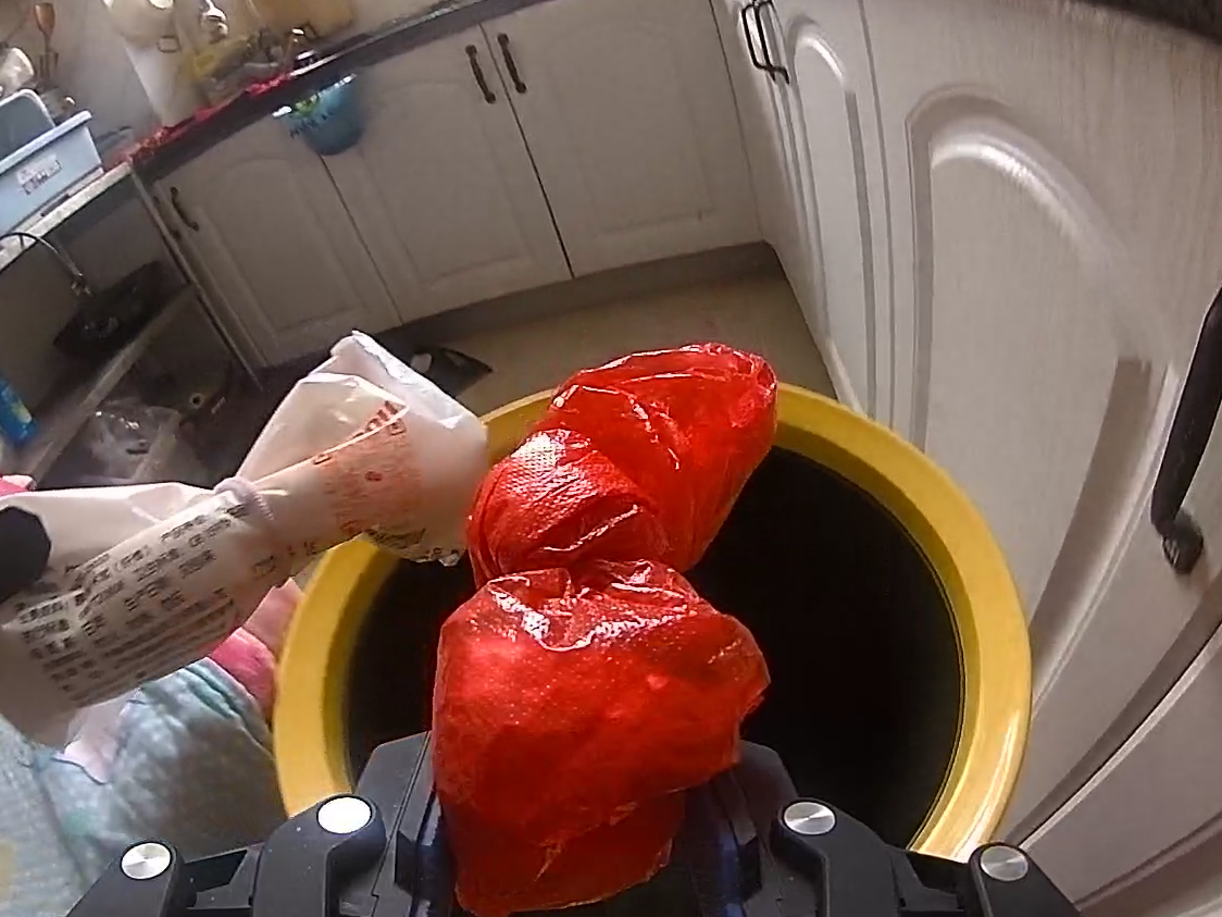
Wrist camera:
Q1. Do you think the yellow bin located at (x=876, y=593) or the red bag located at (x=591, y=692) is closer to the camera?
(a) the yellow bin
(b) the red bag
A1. b

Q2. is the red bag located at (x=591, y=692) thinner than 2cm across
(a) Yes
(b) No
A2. b

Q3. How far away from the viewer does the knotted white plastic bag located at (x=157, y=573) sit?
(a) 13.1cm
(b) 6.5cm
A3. a

